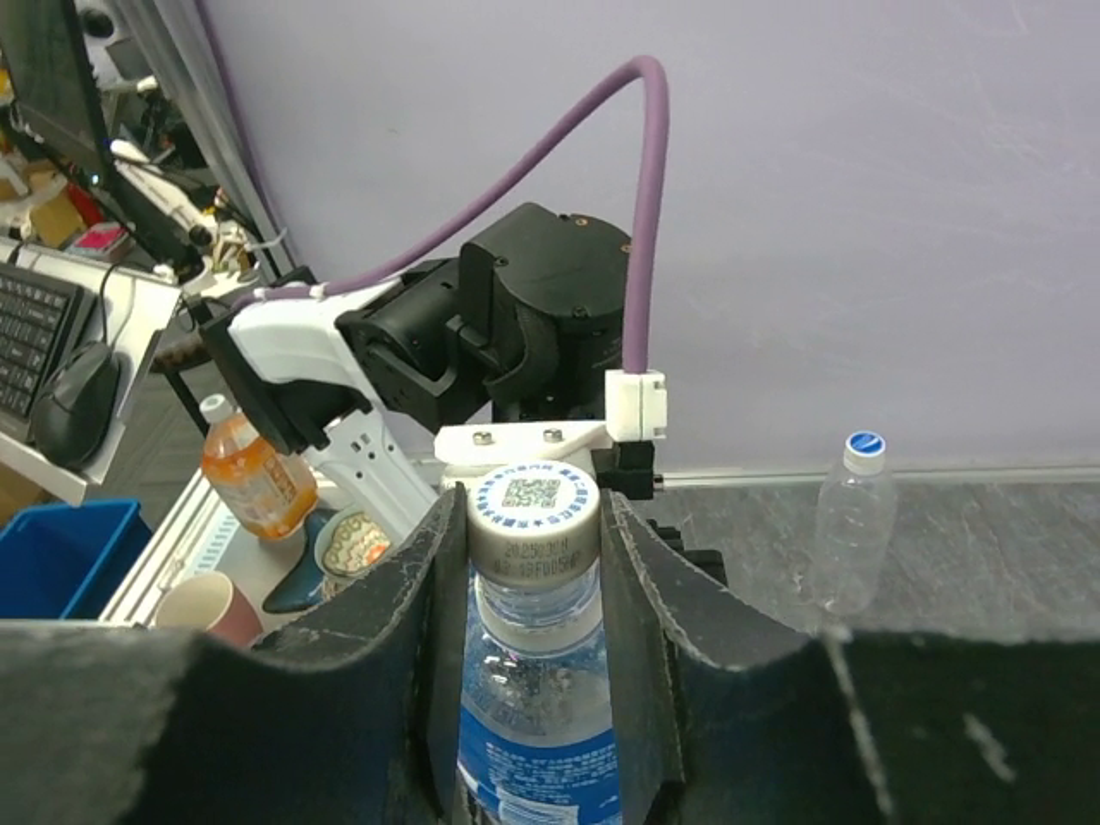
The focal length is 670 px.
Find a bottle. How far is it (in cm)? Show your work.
Location: (268, 488)
Edge pixels: (207, 440), (303, 517)
Span in the image = √((303 - 207)² + (517 - 440)²) = 123 px
Actual span ≈ 15.4 cm
Depth = focal length × actual span / span in the image = 670 × 15.4 / 123 = 83.9 cm
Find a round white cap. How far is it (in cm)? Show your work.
Location: (533, 507)
Edge pixels: (533, 463), (533, 590)
Span in the image = 590 - 463 = 127 px
Actual span ≈ 2.8 cm
Depth = focal length × actual span / span in the image = 670 × 2.8 / 127 = 14.8 cm
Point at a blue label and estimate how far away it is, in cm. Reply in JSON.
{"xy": [568, 782], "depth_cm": 16.1}
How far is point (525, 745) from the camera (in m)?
0.156
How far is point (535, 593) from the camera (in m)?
0.139
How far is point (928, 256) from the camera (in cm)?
65.4
